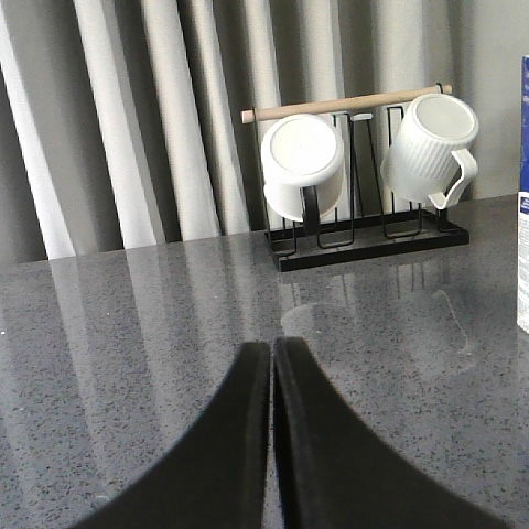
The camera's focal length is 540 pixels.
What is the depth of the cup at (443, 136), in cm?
57.4
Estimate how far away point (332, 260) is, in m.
0.606
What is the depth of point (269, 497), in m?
0.276
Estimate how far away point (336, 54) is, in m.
0.734
